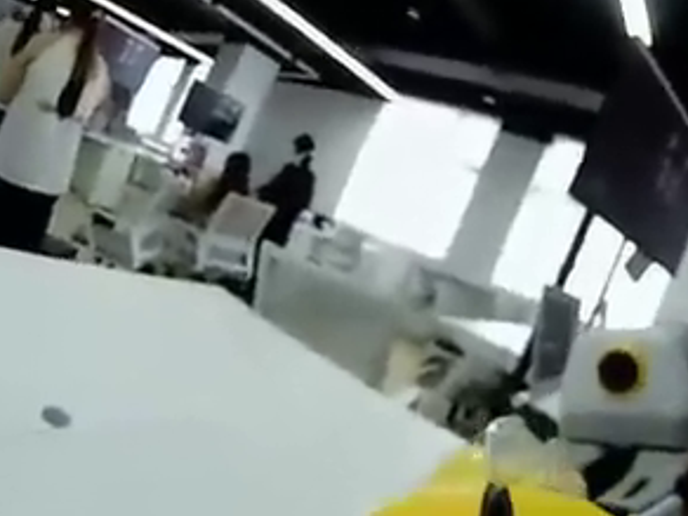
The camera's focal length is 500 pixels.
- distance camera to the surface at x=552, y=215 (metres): 4.36
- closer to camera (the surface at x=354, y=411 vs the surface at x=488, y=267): surface at x=354, y=411
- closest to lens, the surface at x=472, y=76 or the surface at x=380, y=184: surface at x=472, y=76
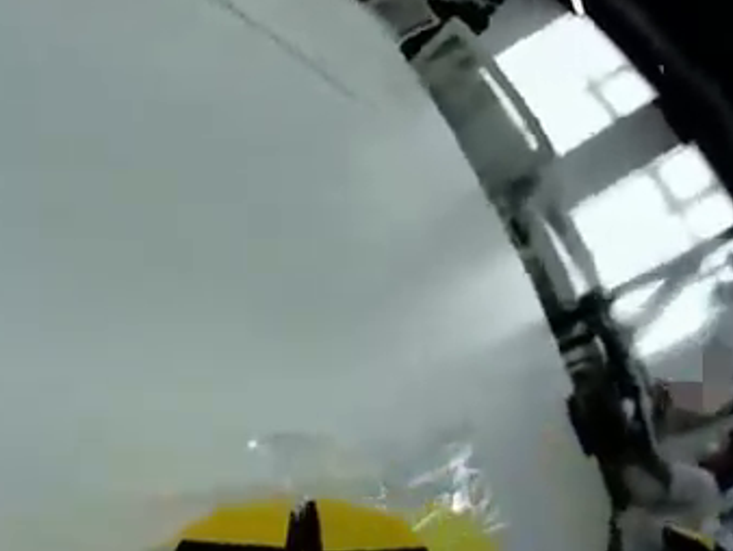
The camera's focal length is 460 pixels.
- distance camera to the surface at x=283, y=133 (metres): 0.26
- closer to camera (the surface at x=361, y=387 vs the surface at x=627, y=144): surface at x=361, y=387
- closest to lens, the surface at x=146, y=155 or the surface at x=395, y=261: surface at x=146, y=155
